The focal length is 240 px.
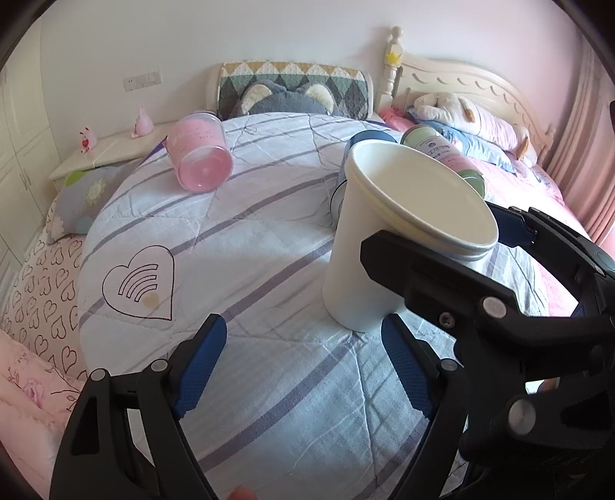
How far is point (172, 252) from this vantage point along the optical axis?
157mm

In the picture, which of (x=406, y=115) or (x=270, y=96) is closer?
(x=270, y=96)

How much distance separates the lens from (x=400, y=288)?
2.81 inches

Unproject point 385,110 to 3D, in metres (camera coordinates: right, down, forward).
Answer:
(0.435, -0.744, 1.021)

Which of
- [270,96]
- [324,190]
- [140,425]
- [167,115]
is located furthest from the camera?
[167,115]

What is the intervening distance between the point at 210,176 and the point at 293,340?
0.164 metres

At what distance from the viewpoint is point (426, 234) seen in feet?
0.214

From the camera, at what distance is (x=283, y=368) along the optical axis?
114 mm

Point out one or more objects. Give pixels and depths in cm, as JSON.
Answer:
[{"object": "heart drawing", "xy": [140, 283], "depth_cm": 13.6}, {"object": "round striped quilt", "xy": [269, 239], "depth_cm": 17.6}, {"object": "cup", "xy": [356, 275], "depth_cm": 10.0}]

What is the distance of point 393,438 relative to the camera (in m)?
0.090

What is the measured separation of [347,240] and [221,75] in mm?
1091

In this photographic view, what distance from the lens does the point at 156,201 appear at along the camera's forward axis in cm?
19.4

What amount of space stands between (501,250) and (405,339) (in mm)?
214

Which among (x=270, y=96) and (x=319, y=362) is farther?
(x=270, y=96)

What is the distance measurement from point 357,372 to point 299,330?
4.1 centimetres

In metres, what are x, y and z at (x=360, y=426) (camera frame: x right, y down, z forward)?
(0.030, 0.089, 0.096)

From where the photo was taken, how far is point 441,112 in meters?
0.838

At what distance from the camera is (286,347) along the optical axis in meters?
0.123
